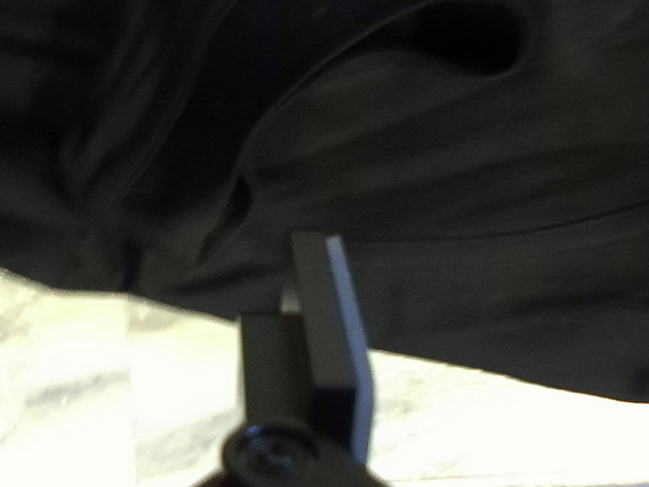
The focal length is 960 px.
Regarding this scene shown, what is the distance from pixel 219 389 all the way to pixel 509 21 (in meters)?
0.142

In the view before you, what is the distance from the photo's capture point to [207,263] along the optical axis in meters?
0.296

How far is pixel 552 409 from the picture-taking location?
0.327 m

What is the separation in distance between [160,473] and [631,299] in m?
0.158

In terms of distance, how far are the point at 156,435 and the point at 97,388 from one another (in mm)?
25

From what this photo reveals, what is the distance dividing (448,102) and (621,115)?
4.9 cm

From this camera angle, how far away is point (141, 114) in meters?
0.260

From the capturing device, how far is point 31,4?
280 mm

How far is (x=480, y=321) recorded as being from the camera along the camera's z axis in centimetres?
30.7

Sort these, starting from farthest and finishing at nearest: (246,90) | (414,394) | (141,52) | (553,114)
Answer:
1. (414,394)
2. (553,114)
3. (141,52)
4. (246,90)

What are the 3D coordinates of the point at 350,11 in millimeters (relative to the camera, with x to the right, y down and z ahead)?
(6, -56, 238)

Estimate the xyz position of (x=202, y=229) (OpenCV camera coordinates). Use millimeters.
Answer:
(-33, -4, 256)

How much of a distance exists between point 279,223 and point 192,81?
0.065 metres

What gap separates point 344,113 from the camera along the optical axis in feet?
0.970

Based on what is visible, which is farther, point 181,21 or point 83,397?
point 83,397

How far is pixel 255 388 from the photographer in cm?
11.9

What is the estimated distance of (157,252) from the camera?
0.280 m

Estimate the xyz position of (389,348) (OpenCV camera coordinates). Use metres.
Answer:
(0.020, 0.033, 0.307)

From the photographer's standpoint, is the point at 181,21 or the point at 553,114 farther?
the point at 553,114

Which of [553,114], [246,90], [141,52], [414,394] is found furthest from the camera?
[414,394]

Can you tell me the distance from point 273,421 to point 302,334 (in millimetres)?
14

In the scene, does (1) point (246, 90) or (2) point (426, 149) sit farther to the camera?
(2) point (426, 149)

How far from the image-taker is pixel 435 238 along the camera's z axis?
303mm
